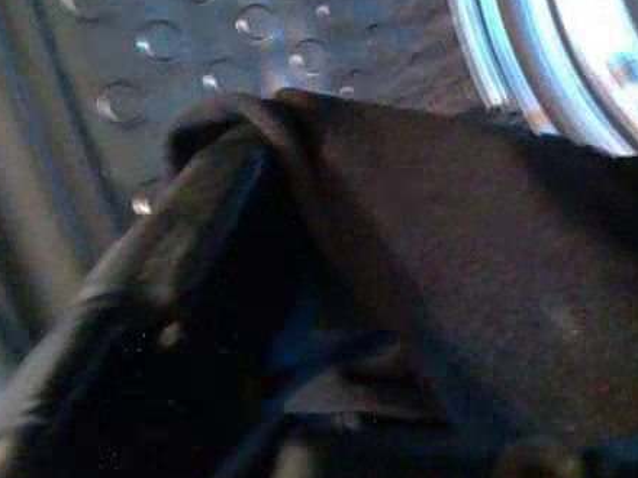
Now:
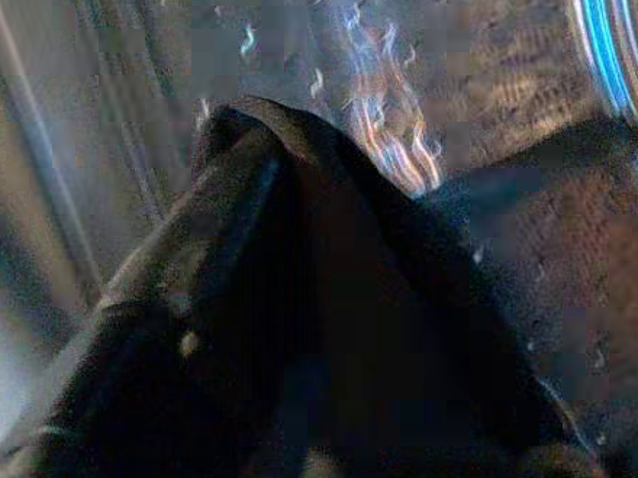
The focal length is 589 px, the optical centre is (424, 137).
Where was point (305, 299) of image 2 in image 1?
on the gripper
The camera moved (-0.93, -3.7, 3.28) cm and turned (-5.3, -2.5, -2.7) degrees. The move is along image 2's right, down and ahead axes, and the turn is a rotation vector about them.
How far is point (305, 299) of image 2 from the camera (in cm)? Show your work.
Match in image 1: it moves with the camera, so can't triangulate
Depth ≈ 7.8 cm
